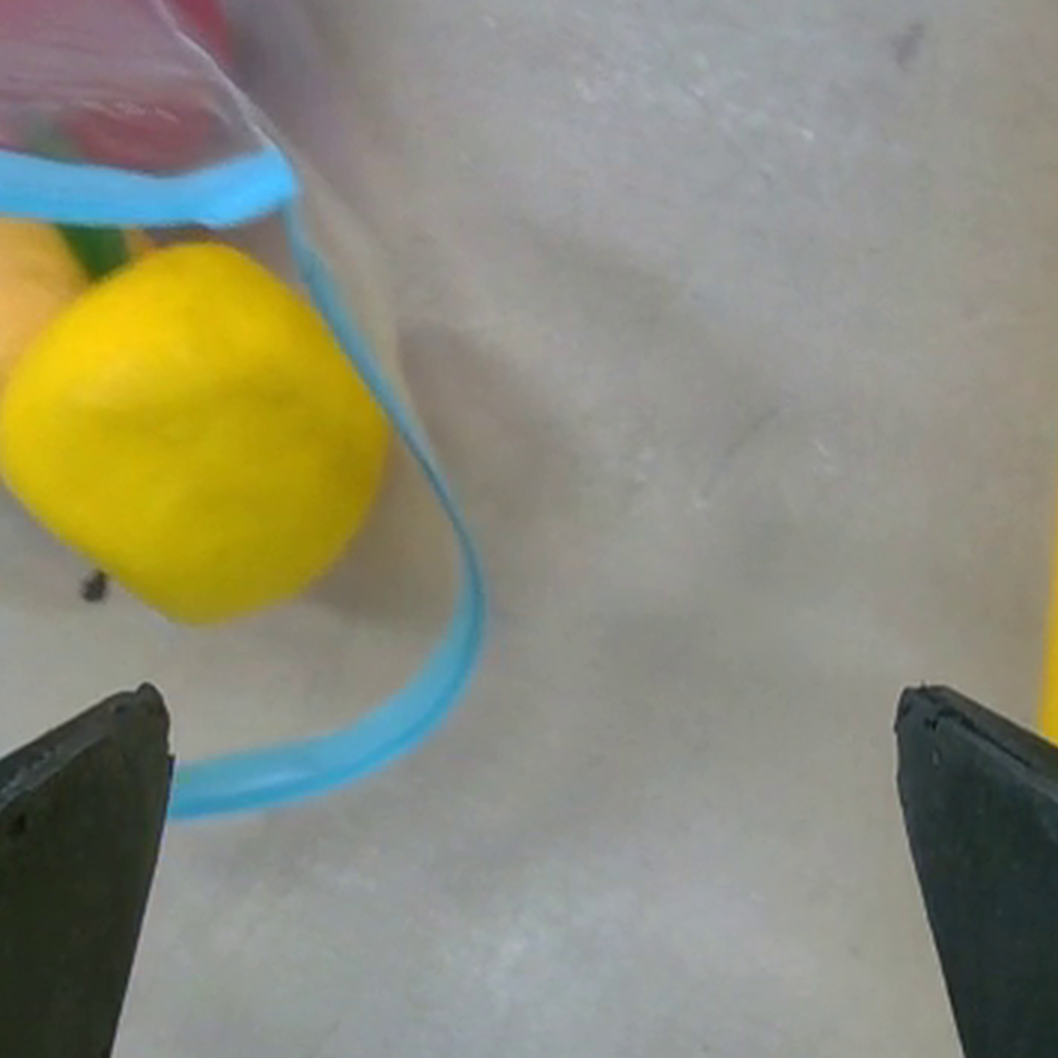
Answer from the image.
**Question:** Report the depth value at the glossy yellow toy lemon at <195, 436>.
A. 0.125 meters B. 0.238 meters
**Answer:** B.

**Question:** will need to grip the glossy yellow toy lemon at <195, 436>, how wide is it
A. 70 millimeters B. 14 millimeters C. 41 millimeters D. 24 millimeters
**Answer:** A.

